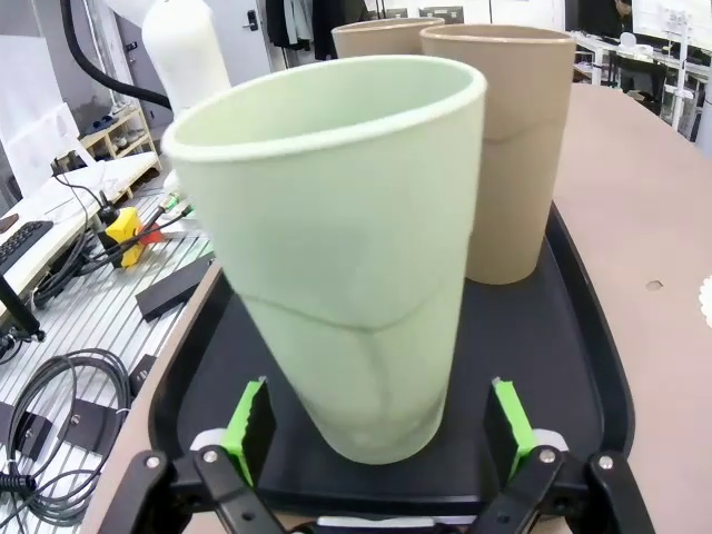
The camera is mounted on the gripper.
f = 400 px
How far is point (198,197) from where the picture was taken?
83 mm

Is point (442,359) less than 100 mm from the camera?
no

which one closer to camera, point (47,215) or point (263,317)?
point (263,317)

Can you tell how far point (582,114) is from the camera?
505 mm

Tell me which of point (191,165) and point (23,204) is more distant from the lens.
point (23,204)

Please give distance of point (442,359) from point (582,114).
560 mm

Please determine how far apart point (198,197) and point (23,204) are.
1314 mm

